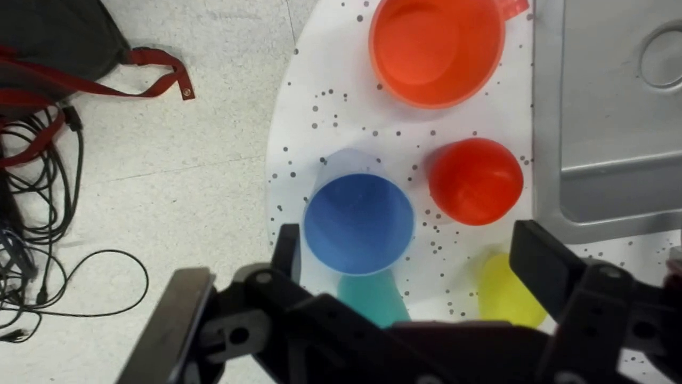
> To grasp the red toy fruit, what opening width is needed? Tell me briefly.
The red toy fruit: about 1.8 inches.
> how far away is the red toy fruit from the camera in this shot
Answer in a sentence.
The red toy fruit sits about 7.6 inches away.
